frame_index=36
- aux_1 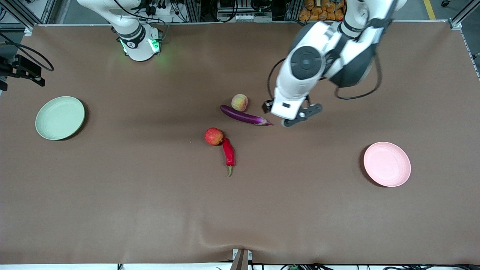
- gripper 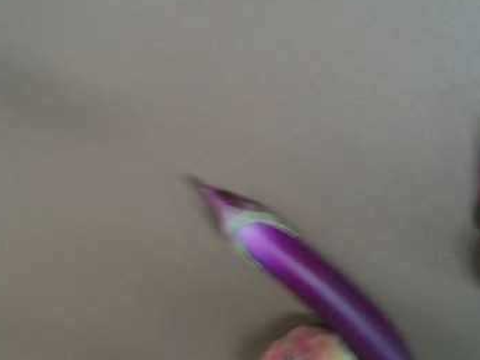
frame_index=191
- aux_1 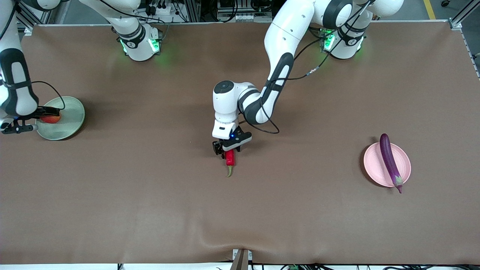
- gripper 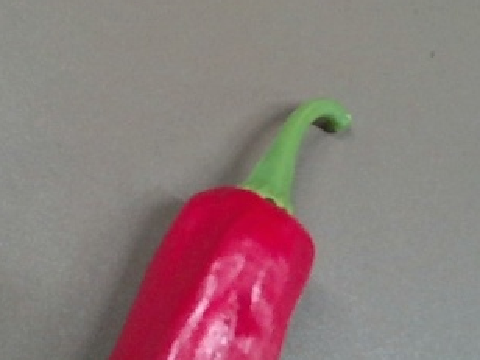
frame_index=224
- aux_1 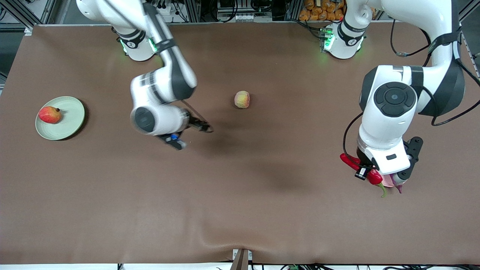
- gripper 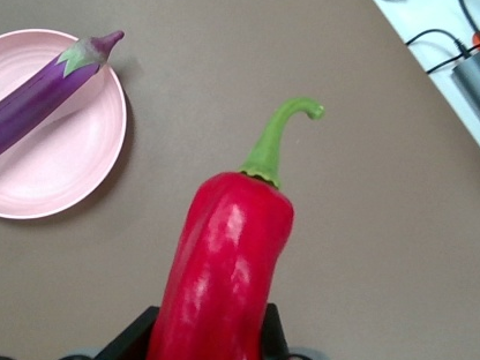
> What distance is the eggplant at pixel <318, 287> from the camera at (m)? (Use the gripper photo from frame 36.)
Approx. 0.397 m
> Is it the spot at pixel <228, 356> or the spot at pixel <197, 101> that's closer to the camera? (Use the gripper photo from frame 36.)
The spot at pixel <197, 101>
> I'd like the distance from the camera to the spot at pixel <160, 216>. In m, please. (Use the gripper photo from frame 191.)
Approx. 0.165 m
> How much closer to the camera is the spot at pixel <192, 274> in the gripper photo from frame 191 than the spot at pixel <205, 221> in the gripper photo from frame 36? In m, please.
0.297 m
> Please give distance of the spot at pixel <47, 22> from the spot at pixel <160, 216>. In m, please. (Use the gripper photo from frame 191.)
Approx. 0.064 m
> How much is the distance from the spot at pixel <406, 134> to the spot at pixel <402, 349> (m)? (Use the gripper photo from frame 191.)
Approx. 0.065 m
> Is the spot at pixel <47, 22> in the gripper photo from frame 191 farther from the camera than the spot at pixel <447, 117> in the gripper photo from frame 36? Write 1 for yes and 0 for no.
0
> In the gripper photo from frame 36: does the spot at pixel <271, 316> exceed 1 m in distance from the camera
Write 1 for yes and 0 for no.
0
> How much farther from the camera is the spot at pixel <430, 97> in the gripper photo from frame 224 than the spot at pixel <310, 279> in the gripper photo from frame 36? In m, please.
0.088 m
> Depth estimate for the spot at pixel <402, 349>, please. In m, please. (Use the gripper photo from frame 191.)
Approx. 0.175 m
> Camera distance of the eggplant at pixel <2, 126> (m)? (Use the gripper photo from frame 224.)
Approx. 0.413 m
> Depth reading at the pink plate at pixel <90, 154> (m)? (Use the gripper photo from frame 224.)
Approx. 0.459 m
